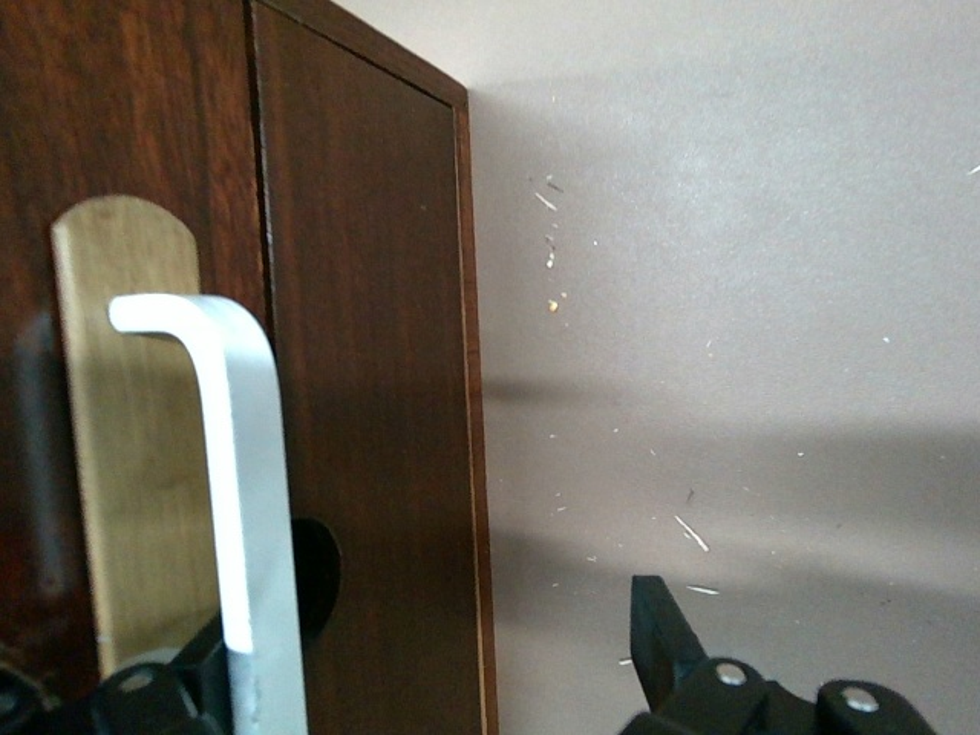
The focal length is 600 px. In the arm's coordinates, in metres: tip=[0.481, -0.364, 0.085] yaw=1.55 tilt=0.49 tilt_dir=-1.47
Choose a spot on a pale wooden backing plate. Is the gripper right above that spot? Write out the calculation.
Pale wooden backing plate: pixel (117, 244)
Going straight down, the gripper lands at: (574, 494)
Offset right in the image ≈ -0.039 m
Offset up in the image ≈ 0.095 m
Image right, in the arm's axes = (cos(yaw), sin(yaw)) = (cos(1.55), sin(1.55)) = (0.021, 1.000)
Image up, in the arm's axes = (-sin(yaw), cos(yaw)) = (-1.000, 0.021)
Move = offset right × image right + offset up × image up = -0.039 × (0.021, 1.000) + 0.095 × (-1.000, 0.021) = (-0.096, -0.037) m
Target = tip + move = (0.481, -0.364) + (-0.096, -0.037) = (0.385, -0.401) m
Length of the move = √((-0.096)² + (-0.037)²) = 0.103 m
Lined up (within 0.02 m)? 0.103 ≥ 0.02, so no
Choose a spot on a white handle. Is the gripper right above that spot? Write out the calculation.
White handle: pixel (225, 343)
Going straight down, the gripper lands at: (574, 494)
Offset right in the image ≈ -0.011 m
Offset up in the image ≈ 0.076 m
Image right, in the arm's axes = (cos(yaw), sin(yaw)) = (cos(1.55), sin(1.55)) = (0.021, 1.000)
Image up, in the arm's axes = (-sin(yaw), cos(yaw)) = (-1.000, 0.021)
Move = offset right × image right + offset up × image up = -0.011 × (0.021, 1.000) + 0.076 × (-1.000, 0.021) = (-0.076, -0.009) m
Target = tip + move = (0.481, -0.364) + (-0.076, -0.009) = (0.405, -0.373) m
Length of the move = √((-0.076)² + (-0.009)²) = 0.077 m
Lined up (within 0.02 m)? 0.077 ≥ 0.02, so no
